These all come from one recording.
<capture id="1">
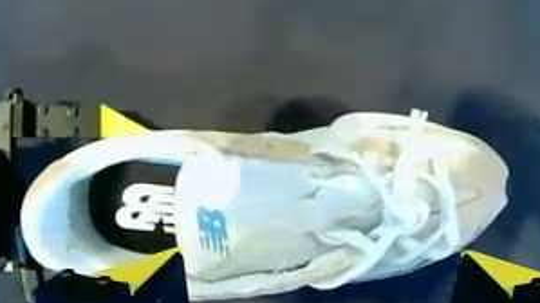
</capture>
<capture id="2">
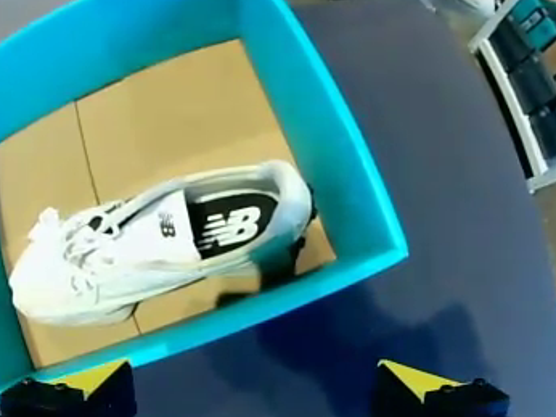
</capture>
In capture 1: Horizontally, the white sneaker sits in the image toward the right.
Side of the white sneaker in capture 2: left.
